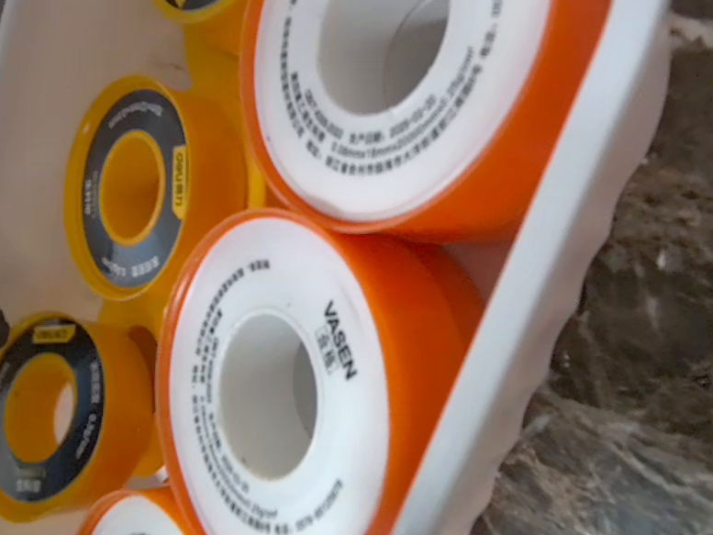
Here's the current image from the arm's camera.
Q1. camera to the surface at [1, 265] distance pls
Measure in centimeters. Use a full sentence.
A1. Looking through the camera, the surface at [1, 265] is about 19.5 cm away.

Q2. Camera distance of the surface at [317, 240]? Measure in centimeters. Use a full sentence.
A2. The scene depth at the surface at [317, 240] is 11.8 cm.

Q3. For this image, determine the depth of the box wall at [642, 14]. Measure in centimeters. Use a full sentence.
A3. Along the camera's viewing axis, the box wall at [642, 14] is 7.4 cm out.

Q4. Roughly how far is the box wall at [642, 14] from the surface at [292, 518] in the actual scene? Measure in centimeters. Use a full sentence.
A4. The box wall at [642, 14] and the surface at [292, 518] sit about 9.9 cm from each other.

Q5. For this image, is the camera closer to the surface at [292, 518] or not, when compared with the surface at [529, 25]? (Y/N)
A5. N

